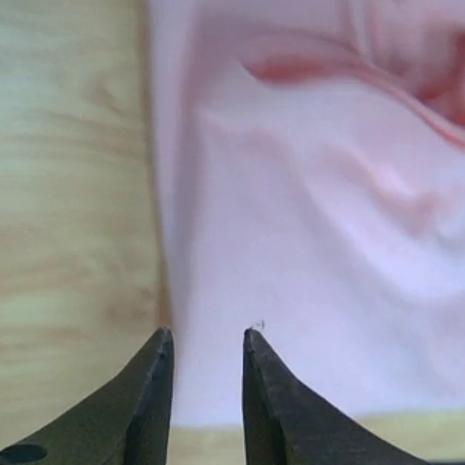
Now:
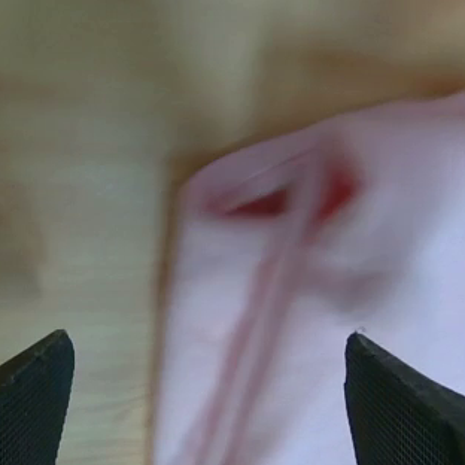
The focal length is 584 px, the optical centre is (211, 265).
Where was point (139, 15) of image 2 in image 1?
out of view
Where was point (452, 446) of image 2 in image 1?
on the gripper
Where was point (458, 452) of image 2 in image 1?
on the gripper
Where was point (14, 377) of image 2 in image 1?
on the gripper
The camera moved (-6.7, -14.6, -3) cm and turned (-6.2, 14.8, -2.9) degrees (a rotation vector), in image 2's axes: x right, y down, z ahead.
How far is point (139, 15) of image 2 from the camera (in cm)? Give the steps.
Same point in image 1: out of view, so can't triangulate
Estimated depth ≈ 12.0 cm
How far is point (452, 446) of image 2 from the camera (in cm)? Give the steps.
Same point in image 1: it moves with the camera, so can't triangulate
Estimated depth ≈ 8.0 cm
